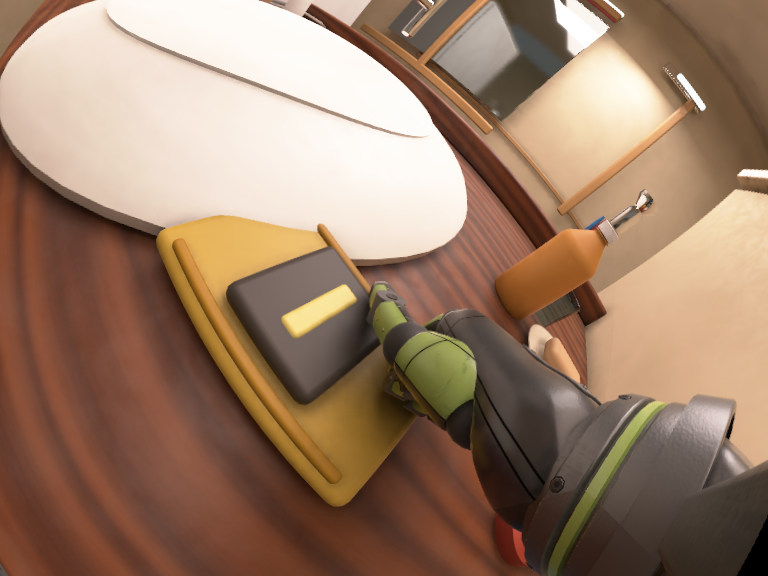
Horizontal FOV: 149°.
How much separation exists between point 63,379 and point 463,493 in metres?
0.273

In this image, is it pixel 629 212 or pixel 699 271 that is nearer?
pixel 629 212

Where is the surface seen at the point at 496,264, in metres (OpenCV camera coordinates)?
(0.187, -0.039, 0.463)

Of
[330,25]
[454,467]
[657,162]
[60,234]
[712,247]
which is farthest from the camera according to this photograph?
[657,162]

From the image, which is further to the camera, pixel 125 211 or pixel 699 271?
pixel 699 271

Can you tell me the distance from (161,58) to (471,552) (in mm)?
469

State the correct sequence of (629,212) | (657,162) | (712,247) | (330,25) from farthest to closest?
1. (657,162)
2. (330,25)
3. (712,247)
4. (629,212)

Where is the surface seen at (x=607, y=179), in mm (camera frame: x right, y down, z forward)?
(1329, -645, 1311)

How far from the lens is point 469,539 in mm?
164

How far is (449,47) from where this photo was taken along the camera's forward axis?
151.8 centimetres

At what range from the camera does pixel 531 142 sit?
5.223 feet

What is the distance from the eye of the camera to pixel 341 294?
168 millimetres

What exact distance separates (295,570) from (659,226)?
87.86 inches

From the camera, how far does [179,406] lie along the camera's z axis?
11.4cm

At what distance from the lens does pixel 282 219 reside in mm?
185

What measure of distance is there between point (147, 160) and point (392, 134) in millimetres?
251

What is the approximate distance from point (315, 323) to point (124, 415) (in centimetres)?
11.3

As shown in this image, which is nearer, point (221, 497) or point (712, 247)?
point (221, 497)

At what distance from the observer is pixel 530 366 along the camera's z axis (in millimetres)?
85

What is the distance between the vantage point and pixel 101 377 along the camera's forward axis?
0.092 m

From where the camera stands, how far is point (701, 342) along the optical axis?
0.961 feet

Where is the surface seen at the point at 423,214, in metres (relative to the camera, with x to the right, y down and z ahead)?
(0.042, -0.078, 0.303)

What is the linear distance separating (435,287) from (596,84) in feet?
6.605
